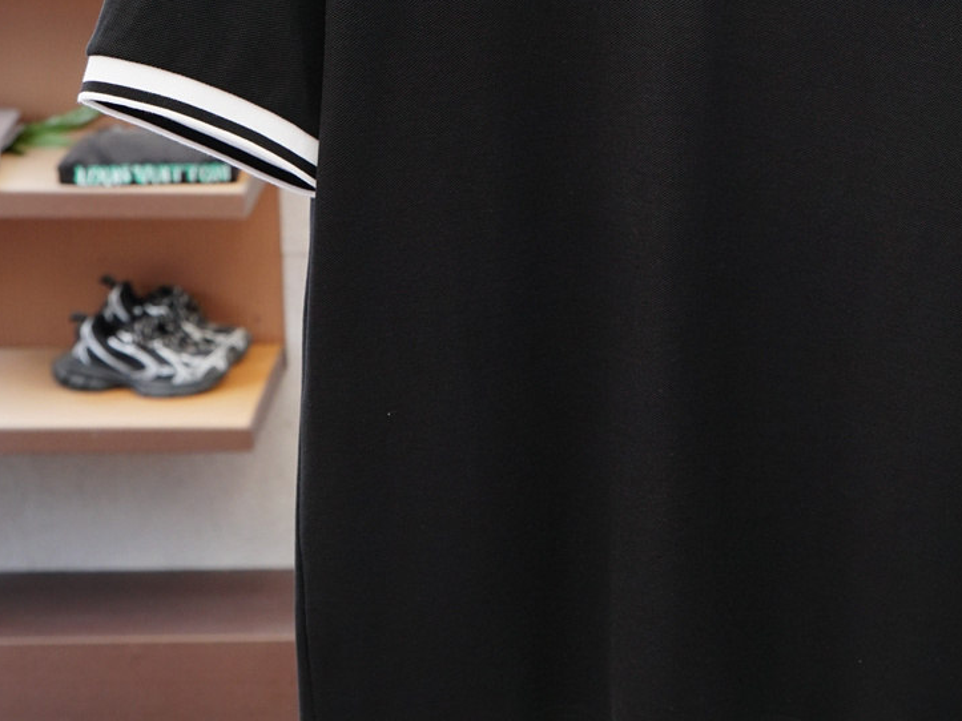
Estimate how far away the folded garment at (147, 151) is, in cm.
326.8
